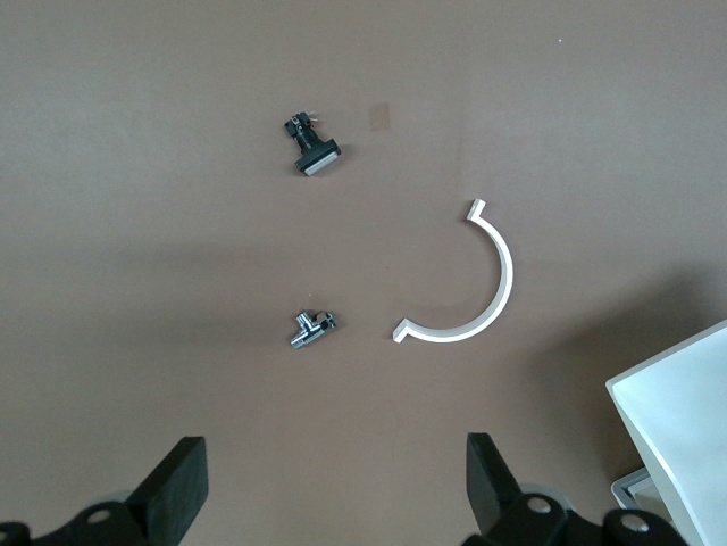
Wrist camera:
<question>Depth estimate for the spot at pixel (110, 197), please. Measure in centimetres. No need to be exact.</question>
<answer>Depth: 52 cm.</answer>
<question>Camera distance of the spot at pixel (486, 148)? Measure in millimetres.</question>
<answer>Roughly 506 mm from the viewpoint.</answer>
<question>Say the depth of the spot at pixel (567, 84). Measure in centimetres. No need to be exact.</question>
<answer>The spot at pixel (567, 84) sits about 49 cm away.</answer>
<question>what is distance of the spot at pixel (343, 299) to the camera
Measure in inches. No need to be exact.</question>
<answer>Around 21 in.</answer>
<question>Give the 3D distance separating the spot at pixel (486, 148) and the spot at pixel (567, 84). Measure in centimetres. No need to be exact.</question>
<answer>About 11 cm apart.</answer>
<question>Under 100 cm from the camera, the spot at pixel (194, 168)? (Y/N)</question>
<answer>Y</answer>
